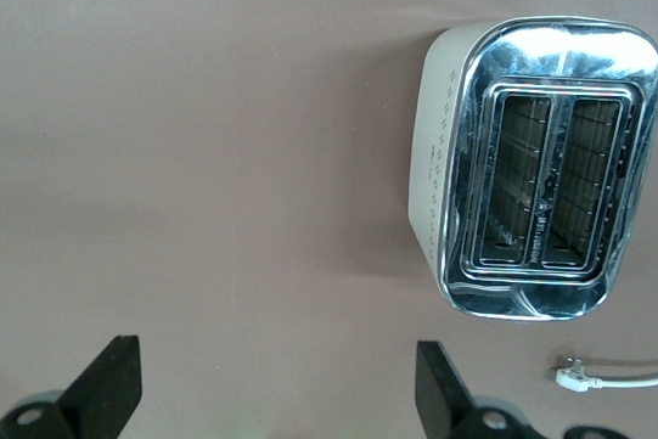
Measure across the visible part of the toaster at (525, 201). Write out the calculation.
True size ≈ 24.5 cm
Endpoints: (510, 318), (550, 17)
Apparent size = √((550 - 510)² + (318 - 17)²) = 304 px
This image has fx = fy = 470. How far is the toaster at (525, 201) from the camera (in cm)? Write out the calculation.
Depth = focal length × true size / apparent size = 470 × 24.5 / 304 = 37.9 cm
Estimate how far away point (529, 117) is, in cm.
37.7
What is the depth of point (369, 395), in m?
0.644
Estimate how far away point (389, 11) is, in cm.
50.5
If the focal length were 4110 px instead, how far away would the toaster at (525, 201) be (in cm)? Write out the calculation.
Depth = focal length × true size / apparent size = 4110 × 24.5 / 304 = 331.2 cm
